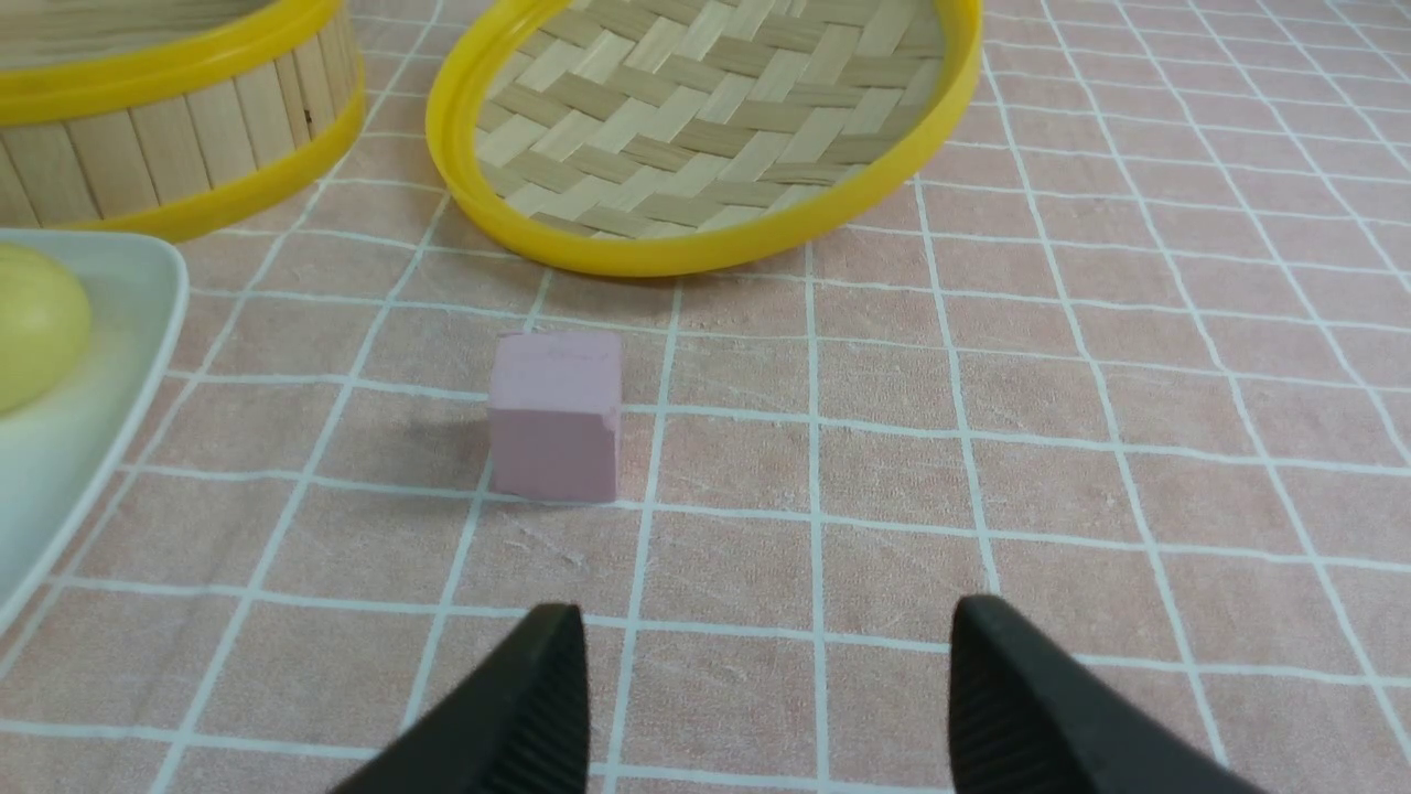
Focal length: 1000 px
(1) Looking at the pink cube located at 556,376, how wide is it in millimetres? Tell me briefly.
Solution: Something like 35 millimetres.
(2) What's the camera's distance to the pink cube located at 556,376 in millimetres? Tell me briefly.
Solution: Its depth is about 272 millimetres.
